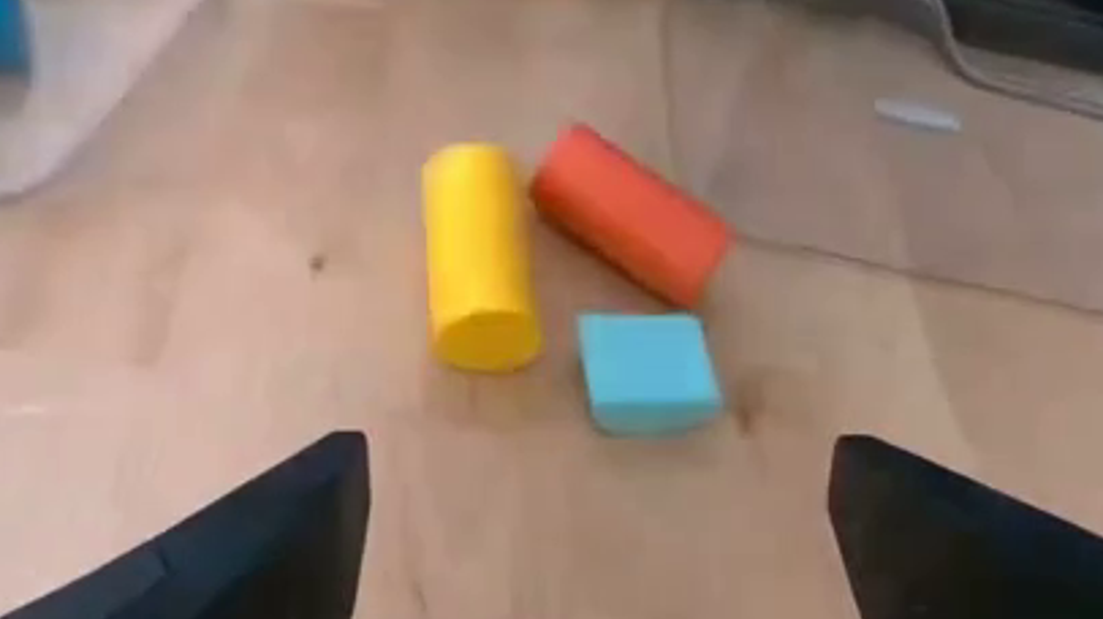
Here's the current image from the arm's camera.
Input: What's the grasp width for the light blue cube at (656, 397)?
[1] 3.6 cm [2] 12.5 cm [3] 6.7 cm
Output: 1
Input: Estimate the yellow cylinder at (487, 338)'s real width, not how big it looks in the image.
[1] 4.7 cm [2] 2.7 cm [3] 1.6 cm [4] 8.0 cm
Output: 2
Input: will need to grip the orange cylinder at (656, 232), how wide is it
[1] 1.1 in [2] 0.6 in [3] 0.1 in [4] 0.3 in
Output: 1
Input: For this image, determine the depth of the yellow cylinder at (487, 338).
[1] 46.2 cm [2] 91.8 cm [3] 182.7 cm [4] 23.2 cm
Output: 4
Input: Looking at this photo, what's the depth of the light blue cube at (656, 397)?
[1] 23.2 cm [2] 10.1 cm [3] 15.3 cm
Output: 1
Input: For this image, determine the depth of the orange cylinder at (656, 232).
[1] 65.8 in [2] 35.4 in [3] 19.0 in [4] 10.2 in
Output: 4
